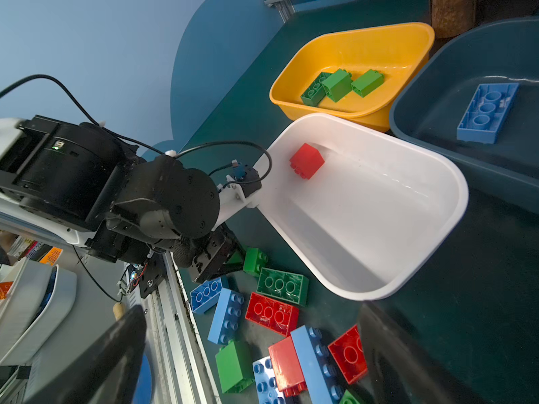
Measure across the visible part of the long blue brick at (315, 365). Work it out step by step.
True span ~ 2.7 cm
Opposite edges: (302, 370), (327, 362)
Span in the image = sqrt((327 - 302)**2 + (370 - 362)**2) = 26 px
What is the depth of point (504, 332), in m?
0.18
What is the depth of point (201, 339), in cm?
34.8
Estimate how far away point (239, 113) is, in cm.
62.7
